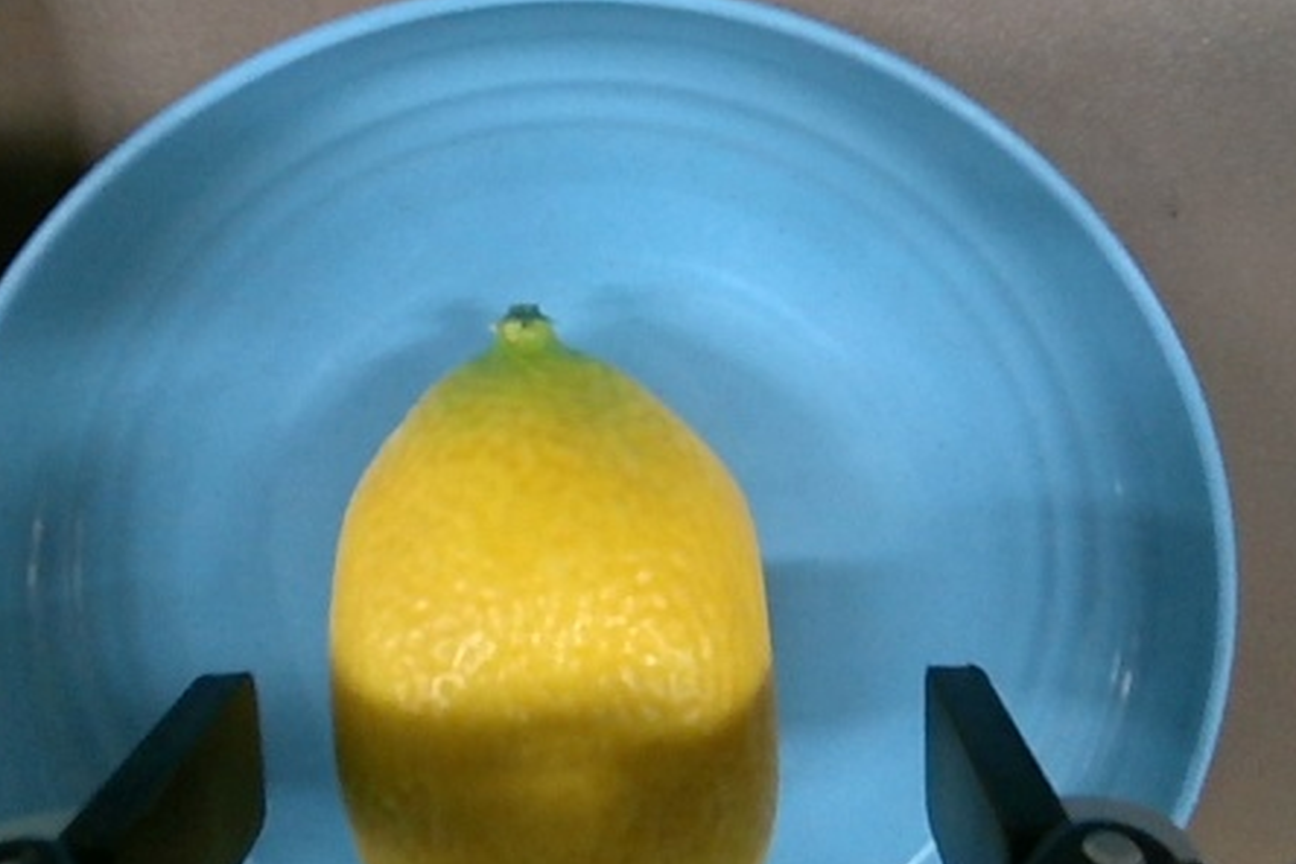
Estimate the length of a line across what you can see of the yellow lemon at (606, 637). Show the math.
Real size ≈ 5.5 cm
Opposite edges: (331, 637), (769, 637)
Size in the image = 769 − 331 = 438 px
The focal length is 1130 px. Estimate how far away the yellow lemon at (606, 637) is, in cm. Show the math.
Depth = focal length × real size ÷ size in the image = 1130 × 5.5 ÷ 438 = 14.2 cm
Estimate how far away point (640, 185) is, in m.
0.165
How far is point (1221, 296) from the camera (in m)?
0.183
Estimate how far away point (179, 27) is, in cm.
16.7
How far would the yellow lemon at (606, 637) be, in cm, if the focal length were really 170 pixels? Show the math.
Depth = focal length × real size ÷ size in the image = 170 × 5.5 ÷ 438 = 2.1 cm
